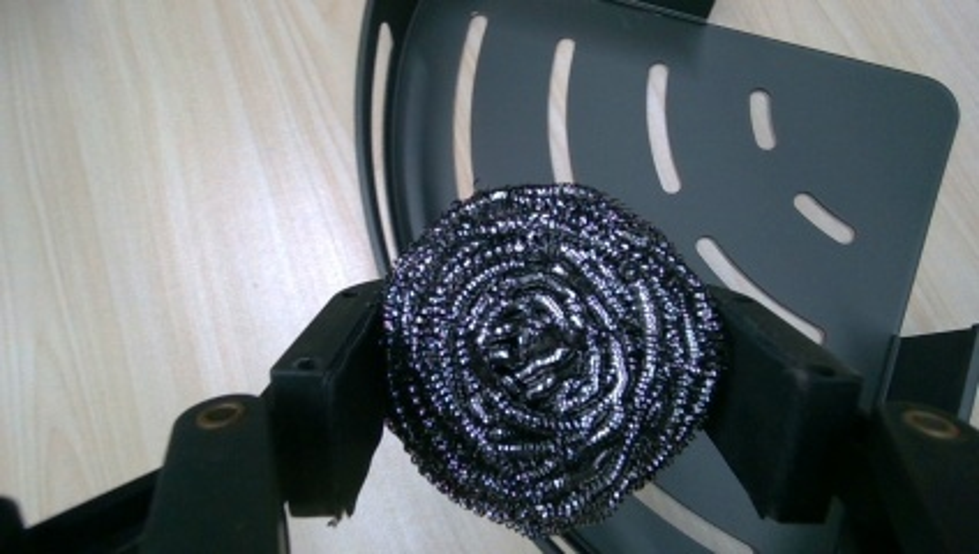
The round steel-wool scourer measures two inches across.
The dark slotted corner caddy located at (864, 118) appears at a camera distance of eight inches.
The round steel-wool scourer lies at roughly three inches from the camera.
